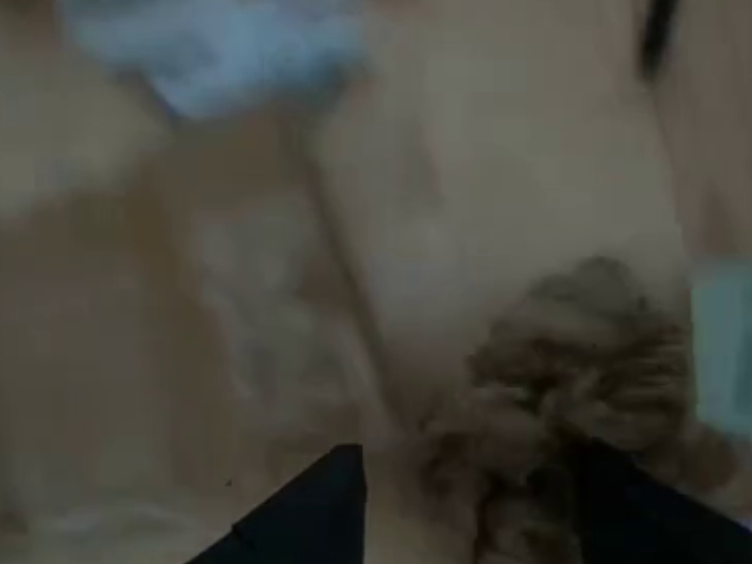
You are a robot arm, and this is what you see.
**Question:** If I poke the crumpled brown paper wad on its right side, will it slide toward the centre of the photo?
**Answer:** yes

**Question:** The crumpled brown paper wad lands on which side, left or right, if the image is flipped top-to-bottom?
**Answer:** right

